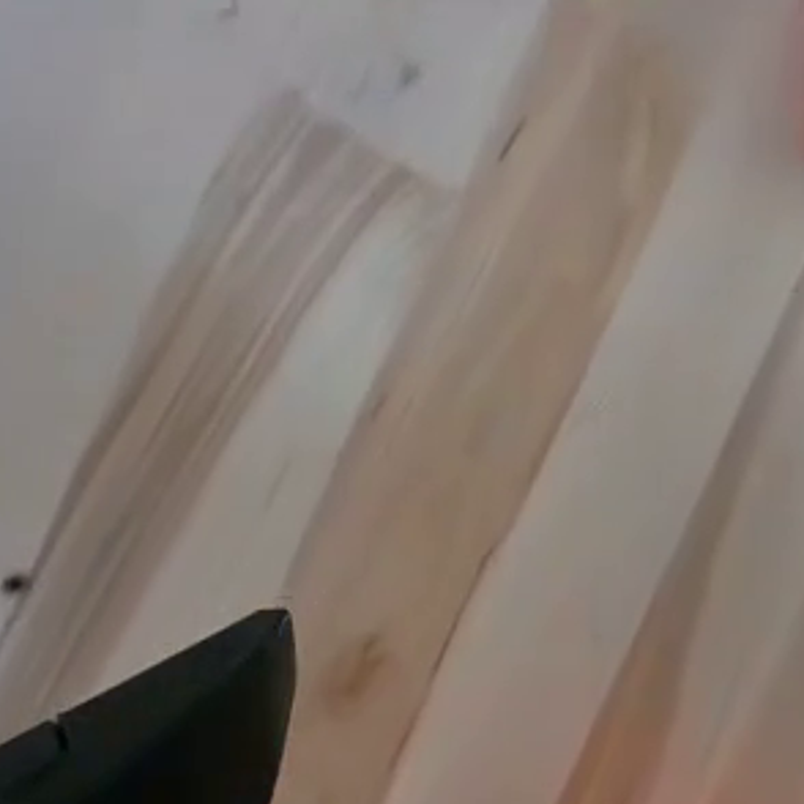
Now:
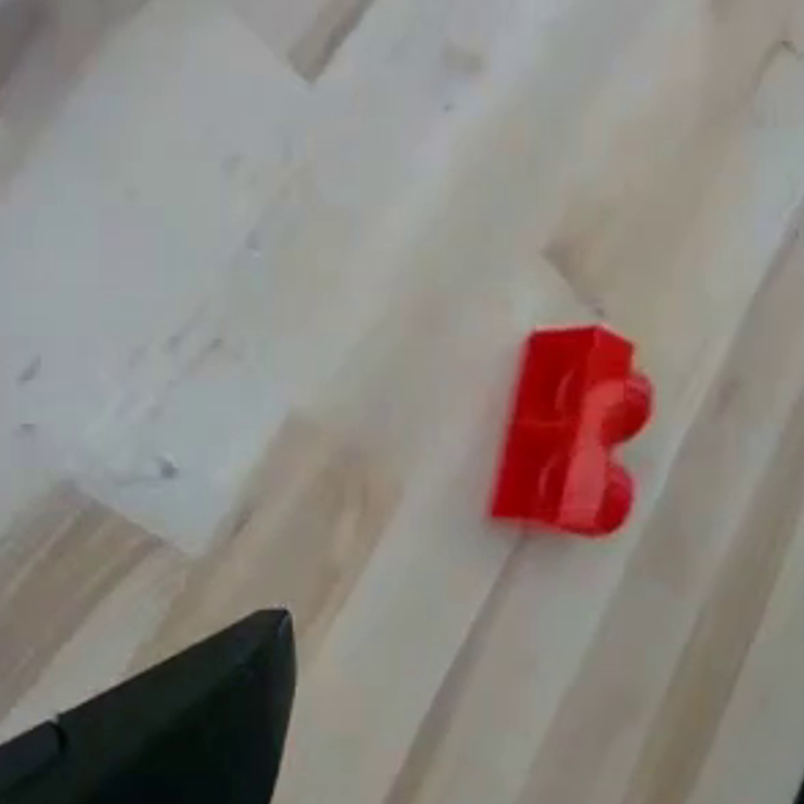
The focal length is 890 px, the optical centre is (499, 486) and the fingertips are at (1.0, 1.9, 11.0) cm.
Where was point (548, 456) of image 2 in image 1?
out of view
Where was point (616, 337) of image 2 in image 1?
out of view
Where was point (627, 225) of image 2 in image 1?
out of view
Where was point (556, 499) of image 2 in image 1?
out of view
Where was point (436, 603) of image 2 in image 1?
[748, 258]
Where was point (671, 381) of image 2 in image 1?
out of view
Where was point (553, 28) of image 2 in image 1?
out of view
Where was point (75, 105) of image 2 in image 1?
out of view
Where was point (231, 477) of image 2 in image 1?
[492, 77]
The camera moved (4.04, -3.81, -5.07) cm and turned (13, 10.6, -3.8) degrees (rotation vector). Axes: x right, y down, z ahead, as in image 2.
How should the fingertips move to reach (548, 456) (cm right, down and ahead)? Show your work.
Match in image 1: out of view, so can't triangulate
Depth by eye ≈ 27.1 cm
Right of the camera = (x − centre x) × depth / focal length = (548 − 499) × 27.1 / 890 = 1.5 cm
Down from the camera = (y − centre y) × depth / focal length = (456 − 486) × 27.1 / 890 = -0.9 cm
Offset = (right, down, depth) − fingertips = (1.5, -0.9, 27.1) − (1.0, 1.9, 11.0) = (0.5, -2.8, 16.1) cm
Would closing now pinch that exact spot? no
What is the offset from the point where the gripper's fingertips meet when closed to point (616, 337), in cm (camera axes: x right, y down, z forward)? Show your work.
Match in image 1: out of view, so can't triangulate
Depth by eye ≈ 27.2 cm
Right of the camera = (x − centre x) × depth / focal length = (616 − 499) × 27.2 / 890 = 3.6 cm
Down from the camera = (y − centre y) × depth / focal length = (337 − 486) × 27.2 / 890 = -4.6 cm
Offset = (right, down, depth) − fingertips = (3.6, -4.6, 27.2) − (1.0, 1.9, 11.0) = (2.6, -6.5, 16.2) cm
Would closing now pinch that exact spot? no
